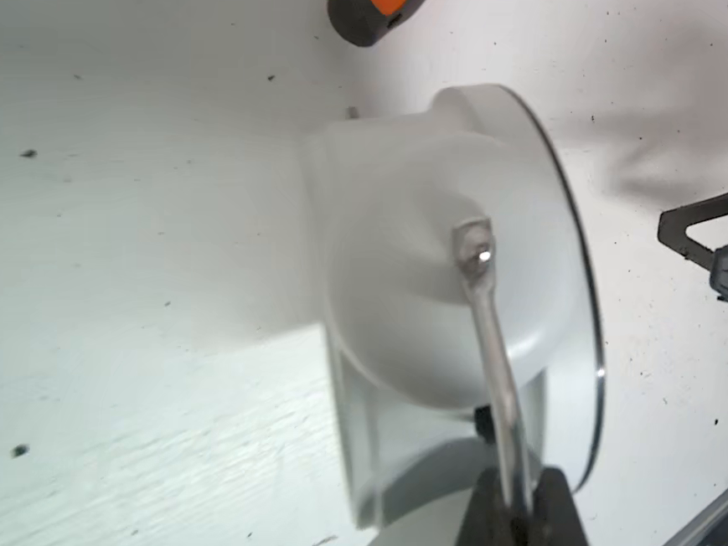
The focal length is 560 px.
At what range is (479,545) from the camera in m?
0.080

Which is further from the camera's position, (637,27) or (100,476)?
(637,27)

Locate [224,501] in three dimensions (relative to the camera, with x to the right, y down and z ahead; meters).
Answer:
(-0.044, 0.073, 0.237)

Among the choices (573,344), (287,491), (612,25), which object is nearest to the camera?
(573,344)

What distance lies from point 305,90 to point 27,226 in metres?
0.090

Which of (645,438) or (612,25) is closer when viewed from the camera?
(612,25)

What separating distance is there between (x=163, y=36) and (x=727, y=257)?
0.734 feet

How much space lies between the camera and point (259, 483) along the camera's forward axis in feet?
0.791

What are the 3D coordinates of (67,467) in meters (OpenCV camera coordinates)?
(-0.084, 0.052, 0.215)

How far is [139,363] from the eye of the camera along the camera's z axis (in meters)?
0.217

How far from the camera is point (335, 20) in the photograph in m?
0.209

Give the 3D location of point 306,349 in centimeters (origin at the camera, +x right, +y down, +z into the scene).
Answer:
(-1.9, 2.6, 24.0)

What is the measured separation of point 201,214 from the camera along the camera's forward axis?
216mm

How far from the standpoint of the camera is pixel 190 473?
0.755 ft

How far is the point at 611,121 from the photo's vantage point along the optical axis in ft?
0.955

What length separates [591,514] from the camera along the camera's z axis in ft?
1.074

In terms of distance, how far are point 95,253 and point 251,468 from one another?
0.090 meters

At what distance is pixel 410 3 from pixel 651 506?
0.324 m

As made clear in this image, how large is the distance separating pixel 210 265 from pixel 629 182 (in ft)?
0.736

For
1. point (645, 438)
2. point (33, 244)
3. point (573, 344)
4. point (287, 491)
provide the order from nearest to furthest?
point (573, 344)
point (33, 244)
point (287, 491)
point (645, 438)

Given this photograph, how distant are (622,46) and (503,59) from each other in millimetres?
89

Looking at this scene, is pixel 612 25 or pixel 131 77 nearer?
pixel 131 77

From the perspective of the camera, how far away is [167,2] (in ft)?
0.655
